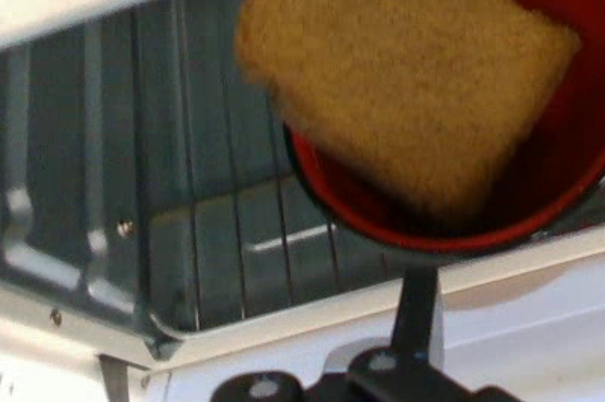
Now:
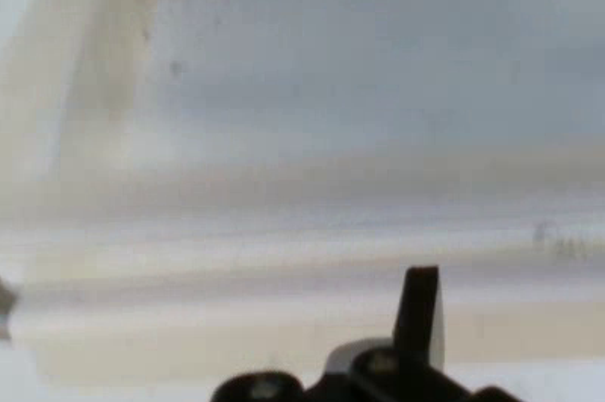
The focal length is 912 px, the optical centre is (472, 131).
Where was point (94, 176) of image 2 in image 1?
out of view
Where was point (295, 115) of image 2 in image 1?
out of view
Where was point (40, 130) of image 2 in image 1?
out of view
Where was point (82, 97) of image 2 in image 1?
out of view
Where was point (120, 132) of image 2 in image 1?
out of view
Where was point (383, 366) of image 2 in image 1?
on the gripper
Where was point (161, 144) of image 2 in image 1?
out of view
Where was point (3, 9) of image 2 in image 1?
out of view
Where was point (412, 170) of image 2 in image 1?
out of view
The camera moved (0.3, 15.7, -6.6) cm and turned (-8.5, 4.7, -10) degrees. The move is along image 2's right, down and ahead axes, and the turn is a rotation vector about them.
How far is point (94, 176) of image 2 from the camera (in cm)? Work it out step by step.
Same point in image 1: out of view, so can't triangulate
Estimated depth ≈ 46.5 cm
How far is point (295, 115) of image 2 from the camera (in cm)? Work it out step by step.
Same point in image 1: out of view, so can't triangulate
Estimated depth ≈ 47.3 cm
